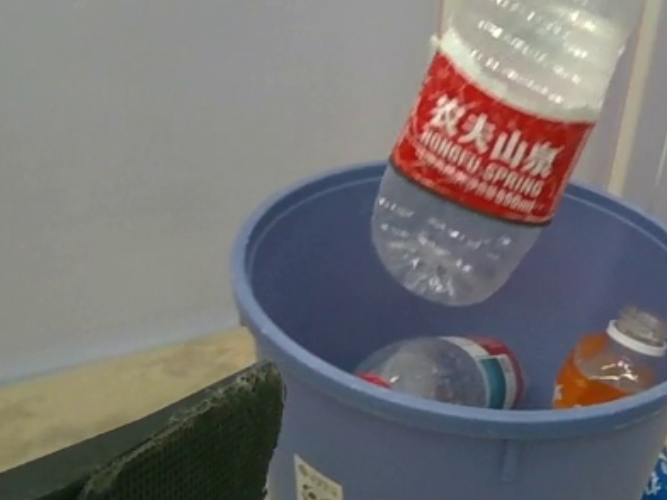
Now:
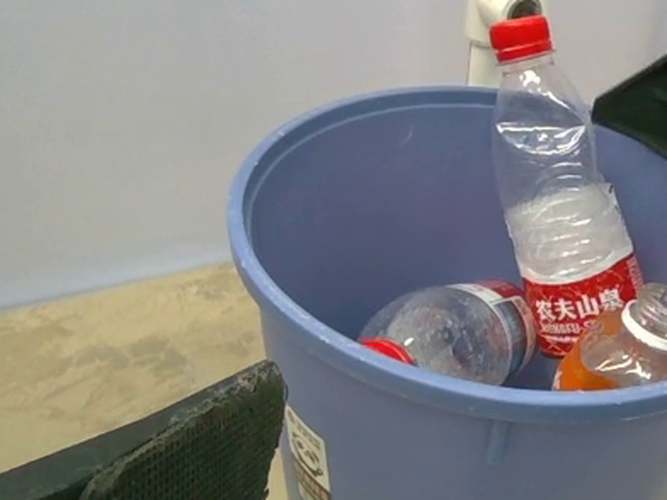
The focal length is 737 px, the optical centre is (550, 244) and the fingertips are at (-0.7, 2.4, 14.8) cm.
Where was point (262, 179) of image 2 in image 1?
[262, 236]
